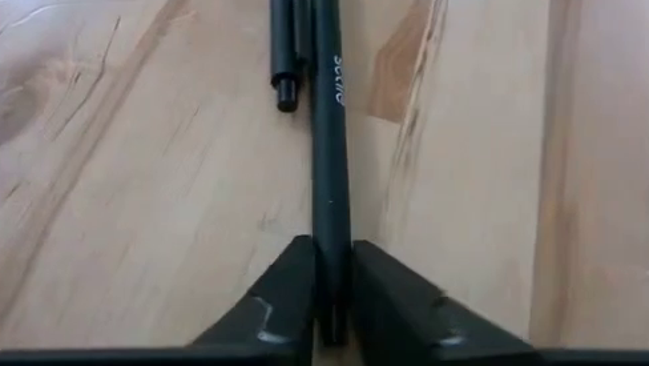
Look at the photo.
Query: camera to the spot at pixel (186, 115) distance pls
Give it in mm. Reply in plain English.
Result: Looks like 83 mm.
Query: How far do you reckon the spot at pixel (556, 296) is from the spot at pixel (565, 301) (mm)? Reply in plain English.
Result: approx 2 mm
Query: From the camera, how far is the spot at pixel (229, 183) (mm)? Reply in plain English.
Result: Its depth is about 79 mm.
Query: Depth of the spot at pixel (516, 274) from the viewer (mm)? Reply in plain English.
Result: Roughly 77 mm.
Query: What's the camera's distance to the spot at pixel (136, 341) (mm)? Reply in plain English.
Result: 67 mm, roughly.
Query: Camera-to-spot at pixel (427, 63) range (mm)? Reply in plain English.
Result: About 92 mm from the camera.
